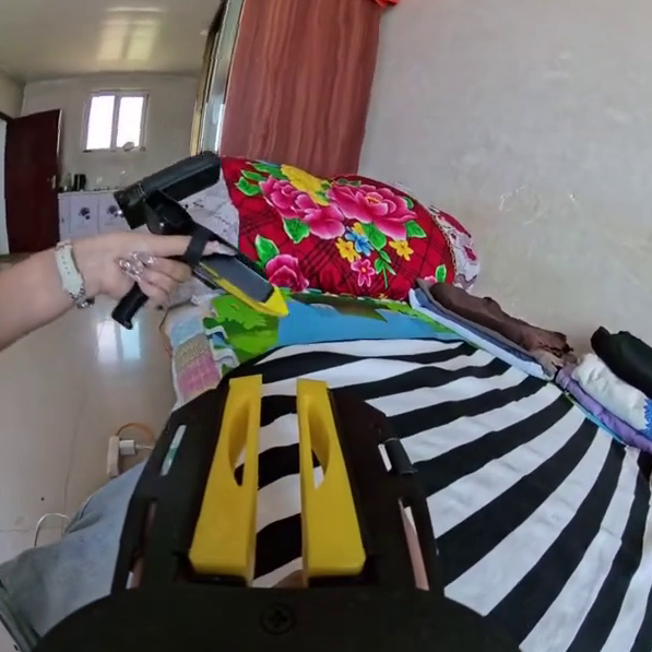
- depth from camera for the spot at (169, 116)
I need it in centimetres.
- 429.5 cm
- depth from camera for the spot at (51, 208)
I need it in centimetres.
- 343.4 cm
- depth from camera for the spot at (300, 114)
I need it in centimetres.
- 158.4 cm
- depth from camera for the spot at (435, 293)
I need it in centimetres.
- 99.7 cm
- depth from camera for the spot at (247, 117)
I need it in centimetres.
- 145.8 cm
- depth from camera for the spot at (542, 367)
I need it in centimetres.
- 69.3 cm
